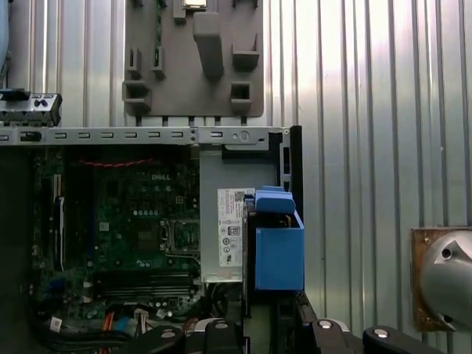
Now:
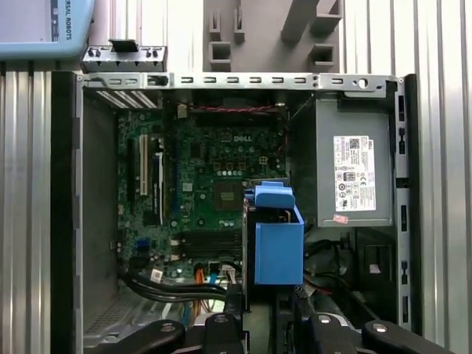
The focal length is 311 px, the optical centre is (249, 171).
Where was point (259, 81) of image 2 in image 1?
[135, 135]
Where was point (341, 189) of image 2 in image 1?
[225, 244]
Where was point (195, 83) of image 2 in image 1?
[69, 139]
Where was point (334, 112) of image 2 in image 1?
[219, 164]
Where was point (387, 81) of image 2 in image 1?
[269, 133]
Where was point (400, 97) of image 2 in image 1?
[285, 149]
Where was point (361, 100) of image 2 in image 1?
[243, 153]
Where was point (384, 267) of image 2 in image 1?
hidden
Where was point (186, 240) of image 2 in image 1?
[102, 280]
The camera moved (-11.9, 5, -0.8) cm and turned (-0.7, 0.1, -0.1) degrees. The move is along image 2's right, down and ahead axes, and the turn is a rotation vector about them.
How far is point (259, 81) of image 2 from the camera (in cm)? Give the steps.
Match in image 1: (135, 135)
Lens distortion: small
Corrected for the turn = (135, 135) rotated by (0.7, -0.1, 0.1) degrees = (134, 131)
Parallax in x = 134 - 259 = -125 px
Pixels from centre = 134 - 249 = -115 px
Depth = (focal length * move right - pixels from centre * move ahead) / parallax = (311 * (-11.9) - (-115) * (-0.8)) / (-125) = (-3700.9 - 92) / (-125) = -3792.9 / (-125) = 30.3 cm
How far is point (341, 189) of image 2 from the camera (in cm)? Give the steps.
Match in image 1: (225, 244)
Lens distortion: small
Corrected for the turn = (225, 244) rotated by (0.7, -0.1, 0.1) degrees = (224, 240)
Parallax in x = 224 - 341 = -117 px
Pixels from centre = 224 - 249 = -25 px
Depth = (focal length * move right - pixels from centre * move ahead) / parallax = (311 * (-11.9) - (-25) * (-0.8)) / (-117) = (-3700.9 - 20) / (-117) = -3720.9 / (-117) = 31.8 cm
